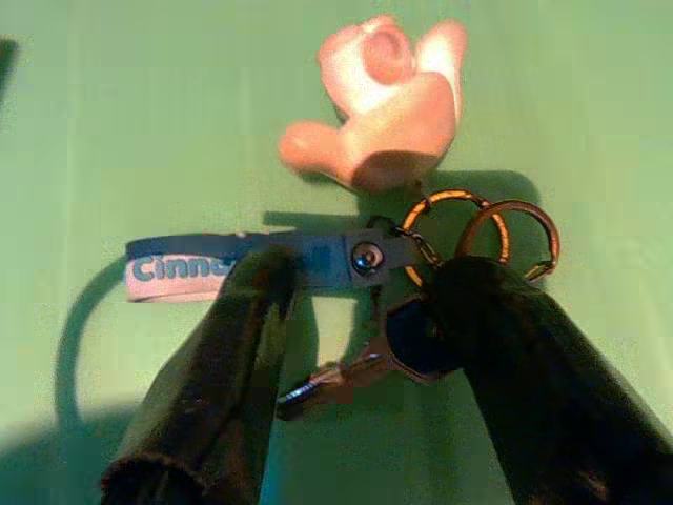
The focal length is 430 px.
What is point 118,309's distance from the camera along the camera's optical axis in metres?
0.11

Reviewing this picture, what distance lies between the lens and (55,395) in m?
0.11

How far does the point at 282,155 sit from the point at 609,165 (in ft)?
0.32

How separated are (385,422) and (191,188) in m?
0.08

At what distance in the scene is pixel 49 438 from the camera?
10.3 cm

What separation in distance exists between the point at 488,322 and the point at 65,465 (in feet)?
0.34

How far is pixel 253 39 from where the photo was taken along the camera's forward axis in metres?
0.14

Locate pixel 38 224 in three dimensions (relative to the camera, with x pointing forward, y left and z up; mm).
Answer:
(119, 84, 8)

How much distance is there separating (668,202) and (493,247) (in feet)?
0.16

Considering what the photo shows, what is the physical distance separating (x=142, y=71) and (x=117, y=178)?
38 mm

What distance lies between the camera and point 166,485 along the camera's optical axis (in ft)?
0.17

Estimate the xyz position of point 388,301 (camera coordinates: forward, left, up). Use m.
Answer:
(0.109, -0.013, -0.013)

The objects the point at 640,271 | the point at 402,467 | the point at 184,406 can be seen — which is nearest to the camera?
the point at 184,406

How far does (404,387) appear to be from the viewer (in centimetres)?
9.0

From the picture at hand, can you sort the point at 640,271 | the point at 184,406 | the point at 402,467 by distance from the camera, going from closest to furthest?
the point at 184,406
the point at 402,467
the point at 640,271

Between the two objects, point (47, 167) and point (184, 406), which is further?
point (47, 167)

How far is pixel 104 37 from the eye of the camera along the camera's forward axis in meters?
0.14

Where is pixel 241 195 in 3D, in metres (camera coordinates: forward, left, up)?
(0.117, 0.026, 0.016)

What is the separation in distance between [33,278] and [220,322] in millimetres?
77

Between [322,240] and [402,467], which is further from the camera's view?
[322,240]

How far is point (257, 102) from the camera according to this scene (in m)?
0.13

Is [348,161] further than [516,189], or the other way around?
[516,189]

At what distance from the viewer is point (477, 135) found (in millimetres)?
126
